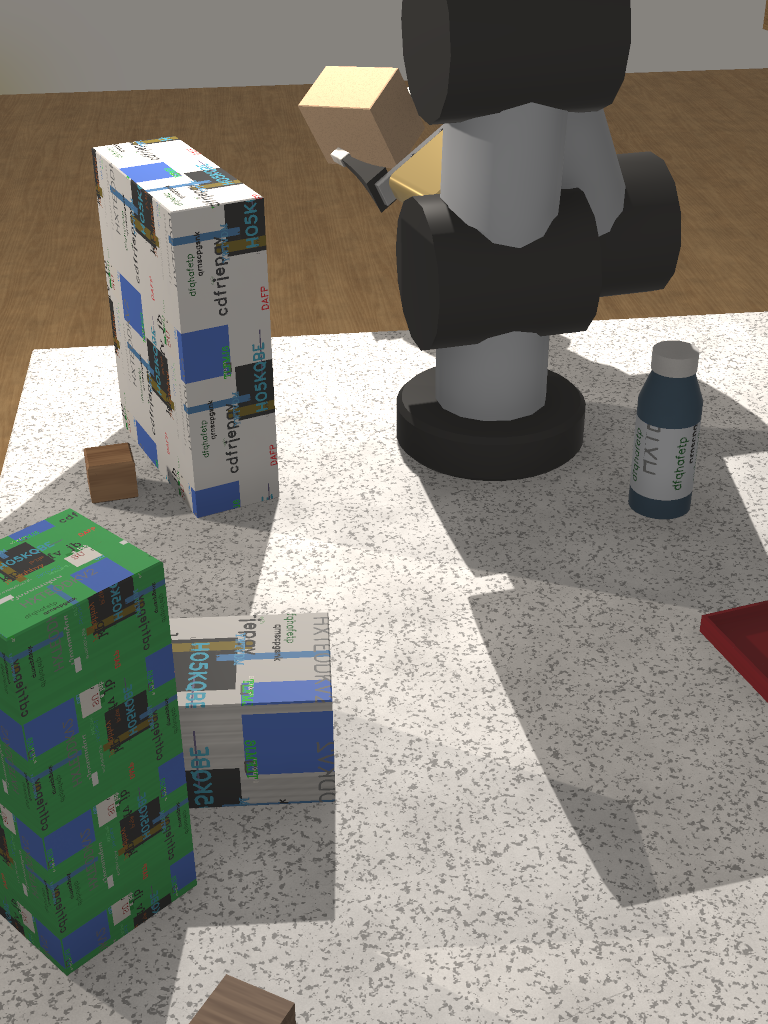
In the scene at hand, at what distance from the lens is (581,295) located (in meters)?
0.940

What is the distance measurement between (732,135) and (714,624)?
3.899m

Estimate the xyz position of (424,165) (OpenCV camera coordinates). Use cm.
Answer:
(3.4, -28.8, 115.0)

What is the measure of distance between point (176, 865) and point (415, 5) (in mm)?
549

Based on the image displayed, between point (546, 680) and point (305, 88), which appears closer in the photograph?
point (546, 680)

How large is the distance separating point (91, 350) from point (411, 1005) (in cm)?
73.5

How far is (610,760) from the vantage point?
2.380ft

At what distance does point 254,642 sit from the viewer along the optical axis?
0.707 m

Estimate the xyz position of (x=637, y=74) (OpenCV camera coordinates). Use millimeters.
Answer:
(933, -1610, 5087)

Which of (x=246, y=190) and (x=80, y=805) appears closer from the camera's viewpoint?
(x=80, y=805)

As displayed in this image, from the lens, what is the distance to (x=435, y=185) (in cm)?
113.0

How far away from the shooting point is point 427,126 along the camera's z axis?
4.501 m

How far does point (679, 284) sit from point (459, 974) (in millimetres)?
2868

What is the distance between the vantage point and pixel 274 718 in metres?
0.669

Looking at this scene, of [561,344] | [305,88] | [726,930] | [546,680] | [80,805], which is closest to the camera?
[80,805]

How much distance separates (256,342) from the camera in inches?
35.40

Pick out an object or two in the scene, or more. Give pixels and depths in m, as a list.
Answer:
- bottle [667,433]: 0.902 m

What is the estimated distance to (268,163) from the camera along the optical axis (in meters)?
4.160
